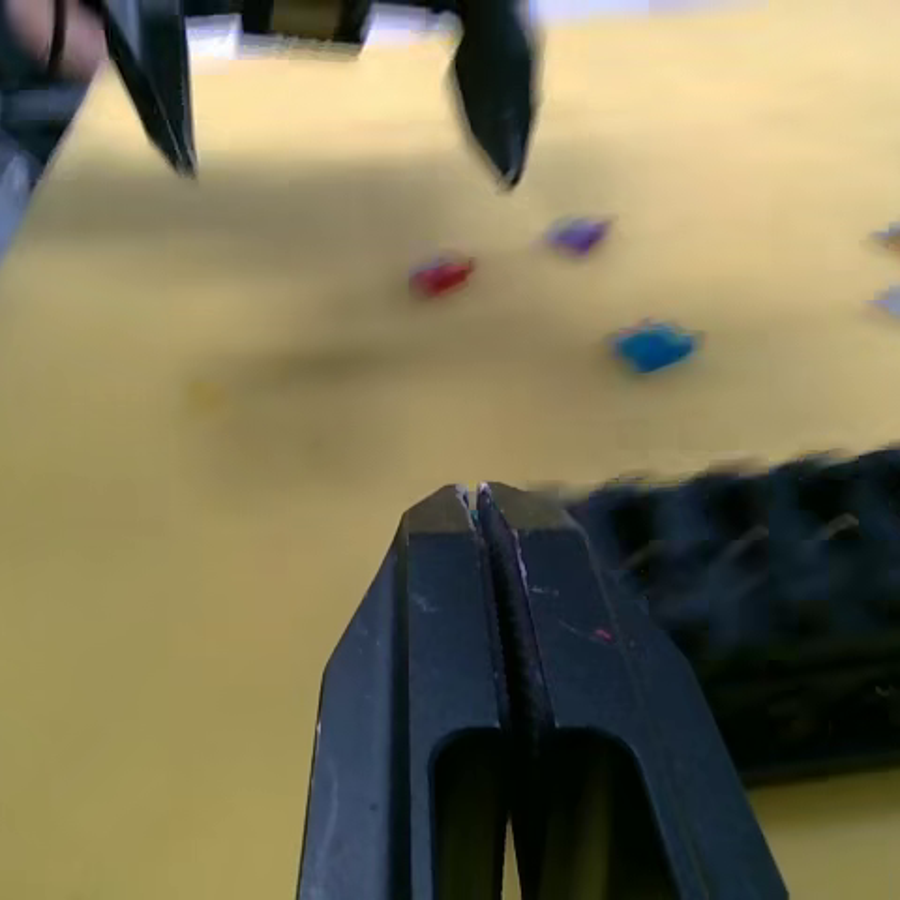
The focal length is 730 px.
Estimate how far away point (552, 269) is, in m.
0.24
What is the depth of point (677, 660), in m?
0.06
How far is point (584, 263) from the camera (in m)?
0.25
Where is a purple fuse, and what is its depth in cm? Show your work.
Pixel: (576, 235)
Edges: (546, 238), (606, 238)
Apparent size = 606 − 546 = 60 px
True size ≈ 2.1 cm
Depth = focal length × true size ÷ apparent size = 730 × 2.1 ÷ 60 = 25.6 cm
